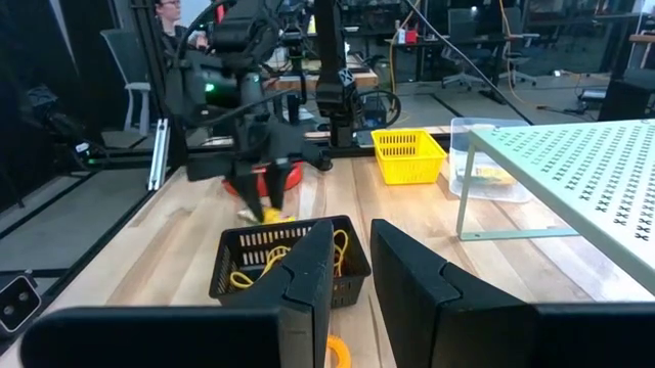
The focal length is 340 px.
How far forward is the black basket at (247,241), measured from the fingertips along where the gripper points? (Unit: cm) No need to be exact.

26 centimeters.

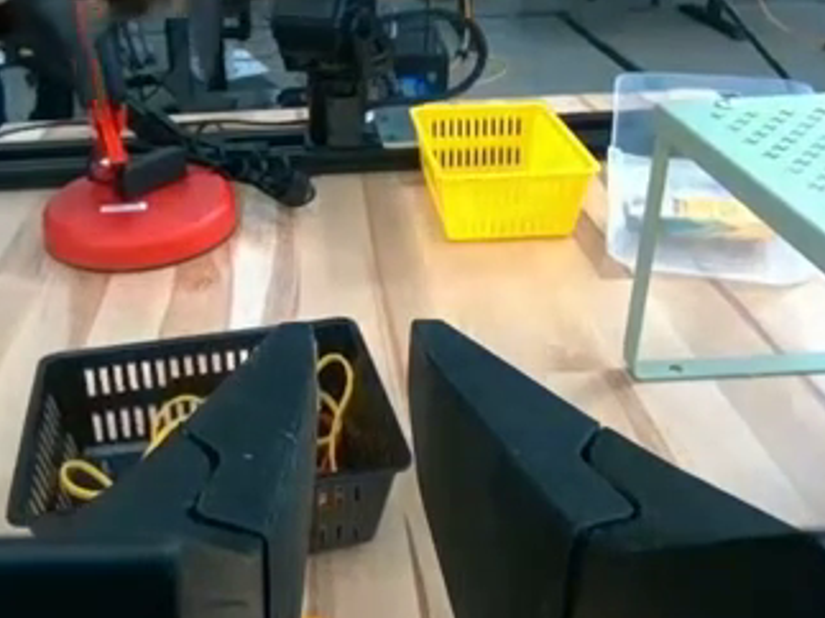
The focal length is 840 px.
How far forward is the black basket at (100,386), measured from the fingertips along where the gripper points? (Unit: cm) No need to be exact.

26 centimeters.

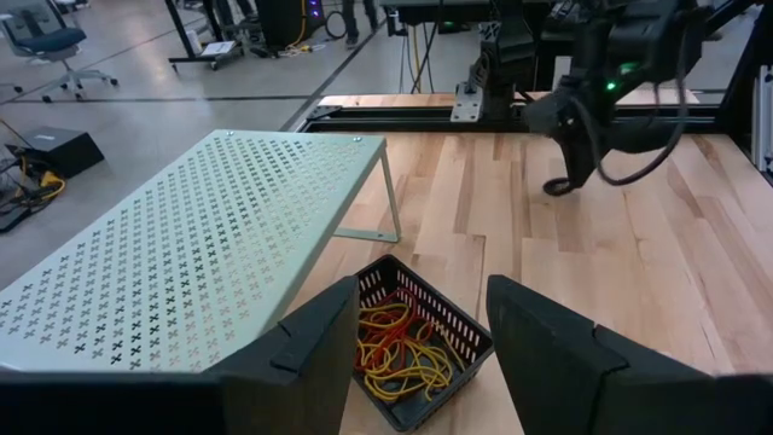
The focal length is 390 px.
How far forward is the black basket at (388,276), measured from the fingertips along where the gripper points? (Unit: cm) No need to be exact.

29 centimeters.

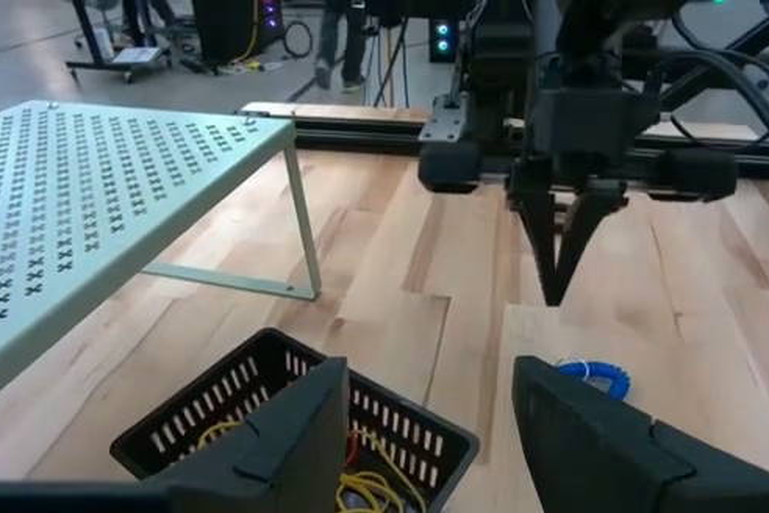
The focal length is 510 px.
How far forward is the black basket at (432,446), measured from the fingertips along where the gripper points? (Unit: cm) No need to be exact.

12 centimeters.

